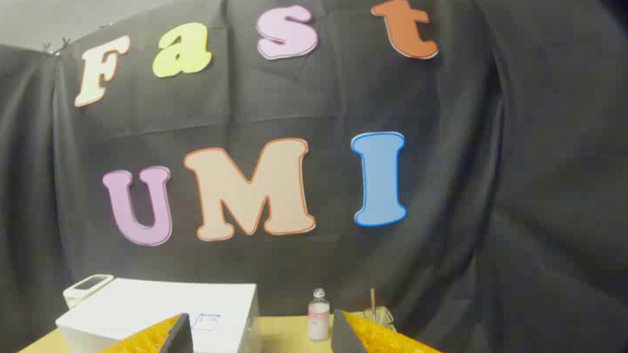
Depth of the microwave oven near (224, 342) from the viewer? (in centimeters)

38.8

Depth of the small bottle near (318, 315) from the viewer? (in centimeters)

70.0

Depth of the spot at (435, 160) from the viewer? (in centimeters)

80.5

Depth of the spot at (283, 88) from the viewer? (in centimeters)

78.9

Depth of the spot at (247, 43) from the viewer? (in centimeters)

78.5

